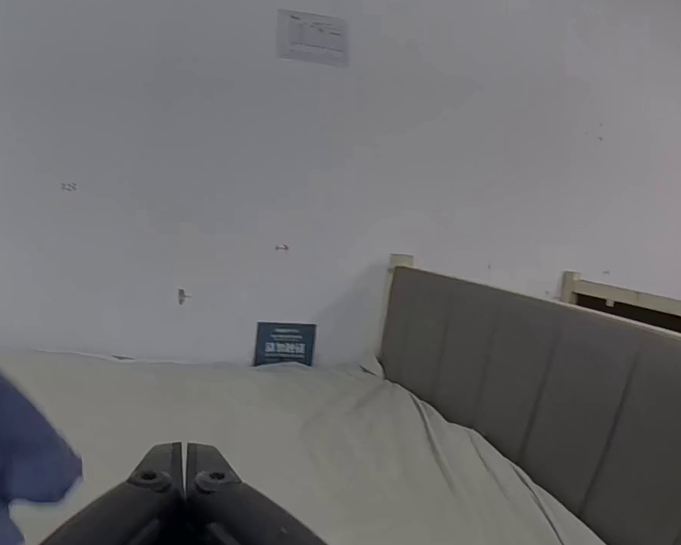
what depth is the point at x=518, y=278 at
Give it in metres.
1.542
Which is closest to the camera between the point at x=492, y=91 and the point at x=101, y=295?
point at x=101, y=295
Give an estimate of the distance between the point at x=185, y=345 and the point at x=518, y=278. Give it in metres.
1.164
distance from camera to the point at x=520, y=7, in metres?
1.453
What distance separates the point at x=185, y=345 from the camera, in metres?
1.137
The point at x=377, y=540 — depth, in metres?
0.500
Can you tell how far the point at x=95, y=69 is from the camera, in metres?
0.954
